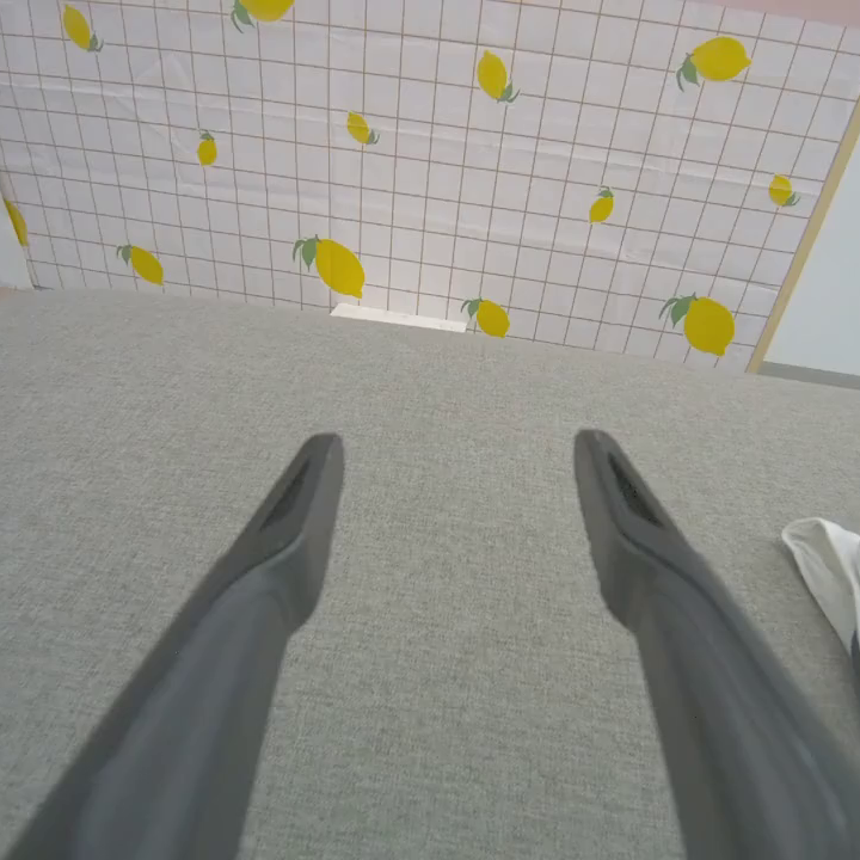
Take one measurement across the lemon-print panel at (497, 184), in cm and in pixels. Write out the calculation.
True size ≈ 122.3 cm
Opposite edges: (0, 184), (830, 184)
Apparent size = 830 − 0 = 830 px
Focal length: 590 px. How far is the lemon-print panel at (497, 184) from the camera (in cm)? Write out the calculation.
Depth = focal length × true size / apparent size = 590 × 122.3 / 830 = 86.9 cm
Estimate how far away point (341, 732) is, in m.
0.18
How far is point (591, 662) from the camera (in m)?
0.21
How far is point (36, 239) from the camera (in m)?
0.97
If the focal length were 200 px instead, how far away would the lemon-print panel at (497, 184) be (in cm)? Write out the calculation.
Depth = focal length × true size / apparent size = 200 × 122.3 / 830 = 29.5 cm
